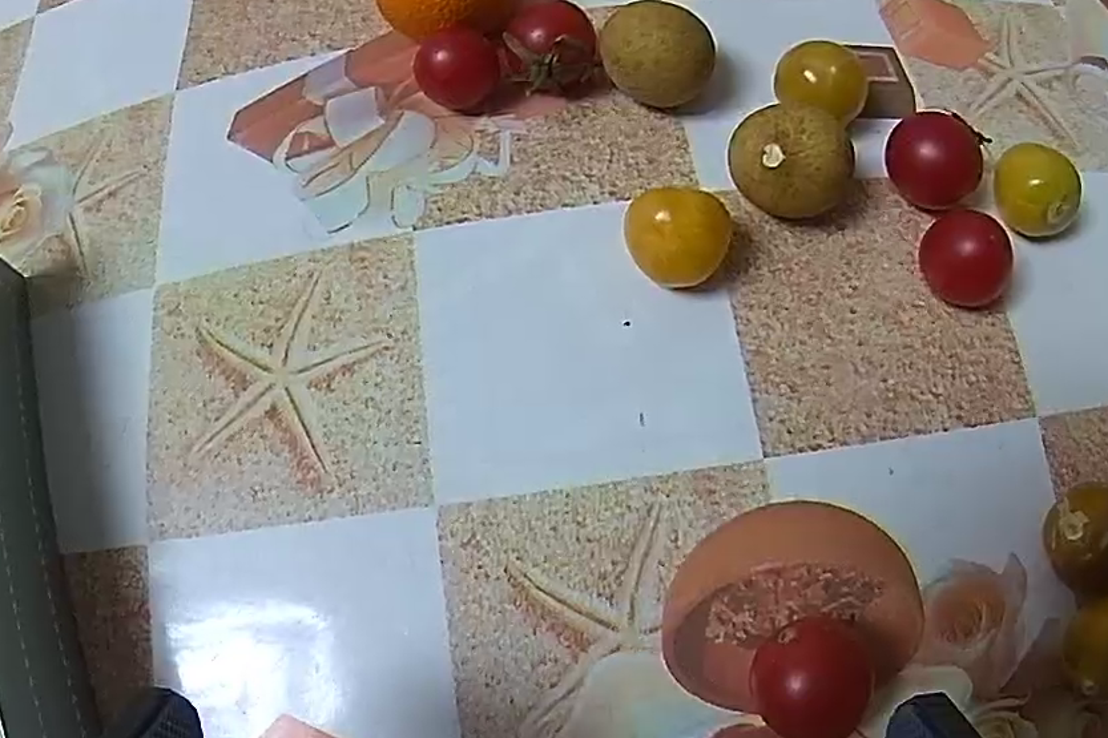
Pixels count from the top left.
Looking from the camera, on which side of the yellow tomato at (675, 225) would you fail to find the red cherry tomato at (963, 255), left or right? left
If each half of the frame held a separate inventory, which half's inventory, left or right, would contain the red cherry tomato at (963, 255)? right
